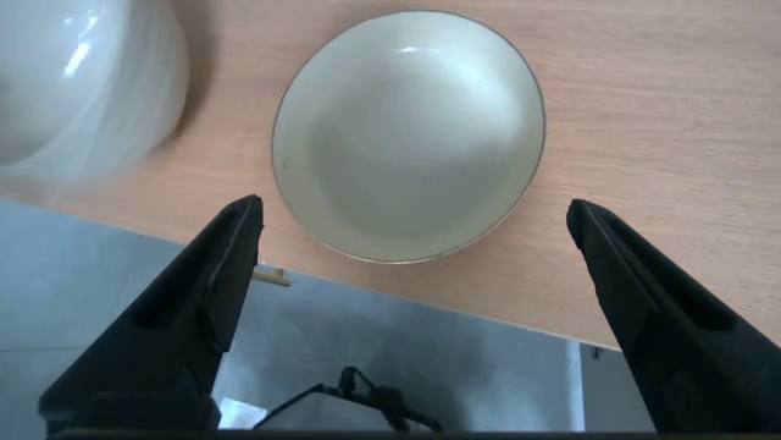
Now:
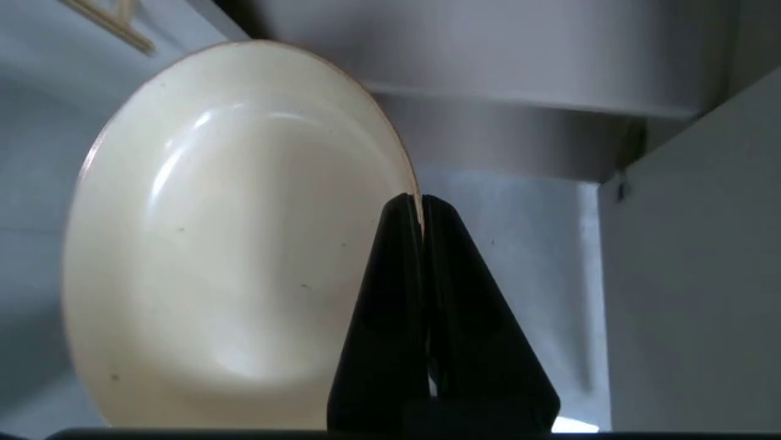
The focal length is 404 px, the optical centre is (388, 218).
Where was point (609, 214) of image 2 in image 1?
[592, 367]
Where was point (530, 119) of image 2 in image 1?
hidden
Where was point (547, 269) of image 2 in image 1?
[542, 395]
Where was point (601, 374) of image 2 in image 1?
out of view
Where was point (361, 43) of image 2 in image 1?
hidden
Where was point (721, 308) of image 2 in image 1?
out of view
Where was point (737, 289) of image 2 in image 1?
out of view
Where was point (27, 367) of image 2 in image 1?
out of view
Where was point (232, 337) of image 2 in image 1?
out of view
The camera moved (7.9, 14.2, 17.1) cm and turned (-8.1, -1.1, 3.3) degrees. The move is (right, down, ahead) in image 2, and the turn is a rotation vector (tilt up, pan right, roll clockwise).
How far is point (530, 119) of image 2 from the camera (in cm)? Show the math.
In image 1: hidden, so can't triangulate
Depth ~ 62.7 cm
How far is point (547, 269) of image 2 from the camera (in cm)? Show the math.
In image 1: (542, 395)
Lens distortion: small
Without the rotation = (542, 395) rotated by (8.1, 1.1, -3.3) degrees = (551, 323)
Shift in y = 323 - 269 = 54 px
Pixels from centre = 323 - 218 = 105 px
Depth = (focal length * move down - pixels from centre * move ahead) / shift = (404 * 14.2 - 105 * 17.1) / 54 = (5736.8 - 1795.5) / 54 = 3941.3 / 54 = 73.0 cm
